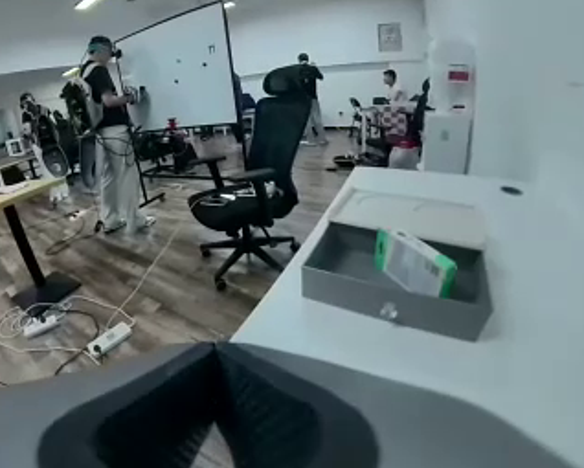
The distance between the camera and the bandages at [415, 261] comes out to 0.38 m.
Weighing the grey box at [390, 289] against the whiteboard at [175, 72] for camera distance, the nearer is the grey box.
From the viewpoint, the spot at [35, 87] is farther than the spot at [179, 294] by approximately 1.73 m.
Of the spot at [21, 301] and the spot at [302, 2], the shallower in depth is the spot at [21, 301].
